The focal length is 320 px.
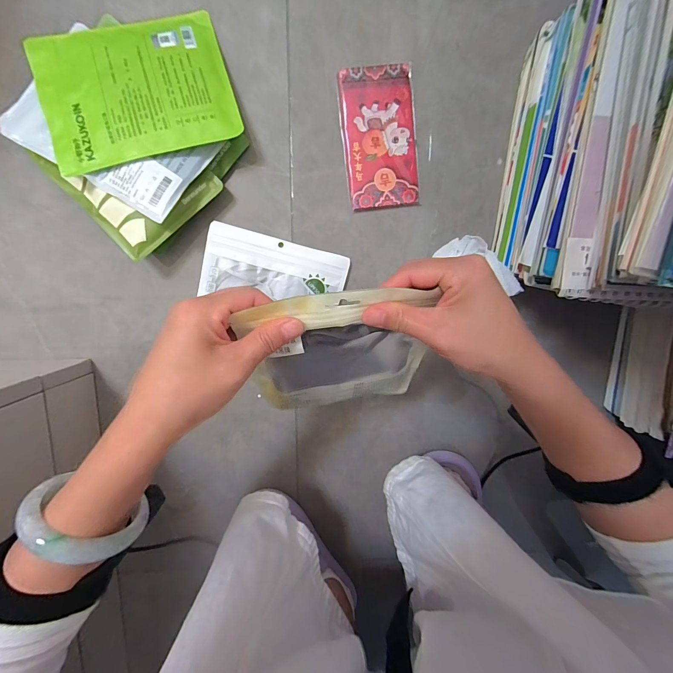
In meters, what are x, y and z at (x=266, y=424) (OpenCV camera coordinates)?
(-0.104, 0.131, 0.481)

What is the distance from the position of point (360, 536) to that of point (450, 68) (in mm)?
695

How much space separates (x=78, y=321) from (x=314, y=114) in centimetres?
42.1

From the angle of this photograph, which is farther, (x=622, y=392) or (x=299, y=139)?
(x=622, y=392)

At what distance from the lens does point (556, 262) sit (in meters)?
0.347

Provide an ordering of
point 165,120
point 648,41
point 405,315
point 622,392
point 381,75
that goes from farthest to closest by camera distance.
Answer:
point 622,392
point 381,75
point 165,120
point 648,41
point 405,315

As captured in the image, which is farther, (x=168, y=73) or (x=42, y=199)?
(x=42, y=199)

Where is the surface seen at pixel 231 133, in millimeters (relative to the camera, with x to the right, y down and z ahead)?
(-124, -239, 380)

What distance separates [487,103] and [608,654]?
0.542m

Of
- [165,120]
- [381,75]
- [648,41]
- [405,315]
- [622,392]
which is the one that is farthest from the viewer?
[622,392]

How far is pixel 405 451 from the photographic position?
49.8cm

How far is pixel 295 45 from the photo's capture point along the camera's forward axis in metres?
0.407

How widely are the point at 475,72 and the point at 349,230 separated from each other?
265 millimetres

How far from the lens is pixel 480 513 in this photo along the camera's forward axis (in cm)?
26.3

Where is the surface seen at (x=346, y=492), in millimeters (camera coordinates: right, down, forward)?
(16, 244, 504)

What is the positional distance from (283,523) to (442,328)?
0.281 m

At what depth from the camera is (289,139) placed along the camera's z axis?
0.421 metres

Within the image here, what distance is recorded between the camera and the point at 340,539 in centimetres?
52.1

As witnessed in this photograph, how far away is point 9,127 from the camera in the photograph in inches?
14.15

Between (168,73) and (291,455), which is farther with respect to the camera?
(291,455)

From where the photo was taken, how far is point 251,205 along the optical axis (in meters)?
0.431

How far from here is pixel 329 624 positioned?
1.216 feet

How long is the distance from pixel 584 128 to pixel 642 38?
0.227 ft
